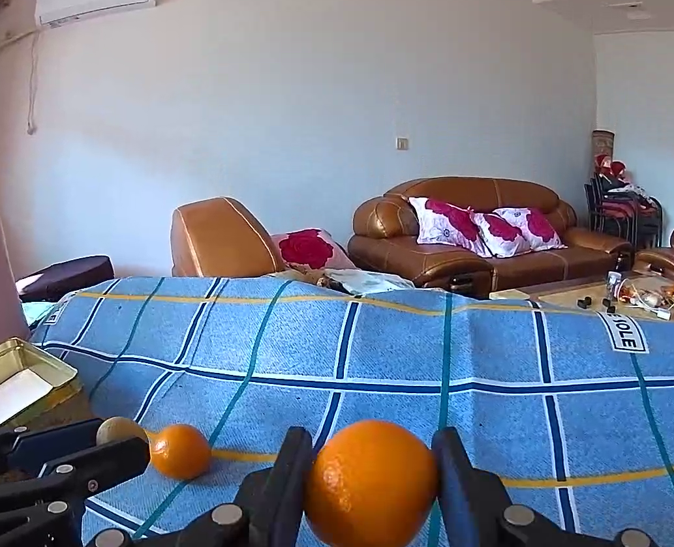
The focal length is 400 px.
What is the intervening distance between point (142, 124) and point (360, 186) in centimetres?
152.9

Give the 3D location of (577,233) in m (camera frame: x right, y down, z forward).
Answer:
(1.974, -0.402, 2.893)

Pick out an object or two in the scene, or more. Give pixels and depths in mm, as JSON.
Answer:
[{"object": "orange", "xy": [369, 489], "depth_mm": 85}]

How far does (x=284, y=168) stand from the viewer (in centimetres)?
256.2

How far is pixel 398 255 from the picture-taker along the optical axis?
222.8cm

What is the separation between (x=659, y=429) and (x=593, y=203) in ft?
12.747

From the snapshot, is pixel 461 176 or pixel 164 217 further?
pixel 461 176

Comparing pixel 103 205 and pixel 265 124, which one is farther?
pixel 265 124

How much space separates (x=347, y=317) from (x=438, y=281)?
1.762 metres

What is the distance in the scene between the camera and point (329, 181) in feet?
8.822

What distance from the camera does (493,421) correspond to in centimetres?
23.7

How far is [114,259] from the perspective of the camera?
2264 millimetres

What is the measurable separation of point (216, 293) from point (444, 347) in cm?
22.5

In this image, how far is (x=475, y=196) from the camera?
2.790 m

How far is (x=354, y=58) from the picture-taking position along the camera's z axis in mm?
2538

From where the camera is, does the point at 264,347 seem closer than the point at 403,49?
Yes

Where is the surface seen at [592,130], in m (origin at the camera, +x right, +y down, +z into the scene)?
(2.724, -1.701, 3.556)

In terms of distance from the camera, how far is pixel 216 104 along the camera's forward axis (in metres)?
2.296
